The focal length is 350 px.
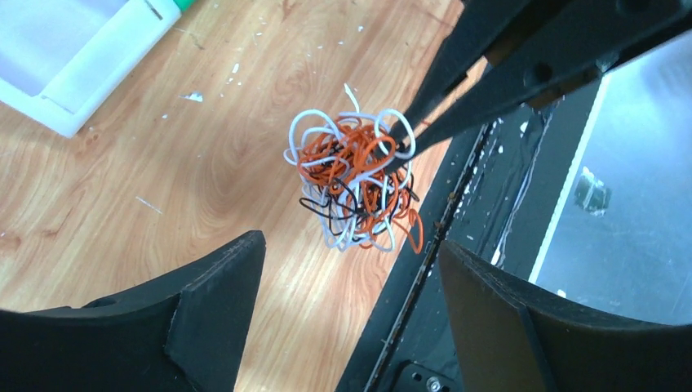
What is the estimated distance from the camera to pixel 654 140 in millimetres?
473

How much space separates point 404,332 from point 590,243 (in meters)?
0.264

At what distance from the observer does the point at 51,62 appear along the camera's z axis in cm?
25.3

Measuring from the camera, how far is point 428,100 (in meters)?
0.147

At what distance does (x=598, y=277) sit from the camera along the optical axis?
0.426 metres

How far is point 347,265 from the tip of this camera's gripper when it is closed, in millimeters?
180

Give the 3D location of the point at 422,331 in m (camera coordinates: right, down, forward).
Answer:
(0.069, 0.130, 0.347)

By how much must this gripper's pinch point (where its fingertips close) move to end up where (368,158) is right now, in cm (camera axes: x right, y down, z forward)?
(0.9, -3.9, 2.9)

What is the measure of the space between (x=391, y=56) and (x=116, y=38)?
0.755 feet

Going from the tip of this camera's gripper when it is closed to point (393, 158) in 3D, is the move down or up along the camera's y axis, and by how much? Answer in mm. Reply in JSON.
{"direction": "up", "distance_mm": 38}

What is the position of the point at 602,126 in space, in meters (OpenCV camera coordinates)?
(0.316, -0.092, 0.440)

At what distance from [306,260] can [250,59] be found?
7.15 inches

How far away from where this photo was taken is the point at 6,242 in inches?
9.53

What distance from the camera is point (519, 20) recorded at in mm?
119

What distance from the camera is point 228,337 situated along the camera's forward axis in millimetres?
106

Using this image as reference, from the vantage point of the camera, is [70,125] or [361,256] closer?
[70,125]

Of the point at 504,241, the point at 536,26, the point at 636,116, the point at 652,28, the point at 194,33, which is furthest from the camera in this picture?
the point at 636,116

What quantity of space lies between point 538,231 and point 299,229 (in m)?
0.272

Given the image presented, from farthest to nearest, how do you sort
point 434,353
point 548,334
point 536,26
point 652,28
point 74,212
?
point 434,353, point 74,212, point 536,26, point 652,28, point 548,334

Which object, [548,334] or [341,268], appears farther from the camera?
[341,268]

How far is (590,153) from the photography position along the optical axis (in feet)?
1.412

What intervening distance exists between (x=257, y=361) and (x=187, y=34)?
0.277 m

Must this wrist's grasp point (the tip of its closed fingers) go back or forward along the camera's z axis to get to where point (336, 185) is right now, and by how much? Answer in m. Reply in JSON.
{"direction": "forward", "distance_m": 0.040}

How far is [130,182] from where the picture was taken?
0.269m

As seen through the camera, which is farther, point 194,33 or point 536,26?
point 194,33

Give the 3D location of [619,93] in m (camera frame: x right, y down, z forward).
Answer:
(0.349, -0.138, 0.454)

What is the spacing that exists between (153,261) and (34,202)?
8.9 cm
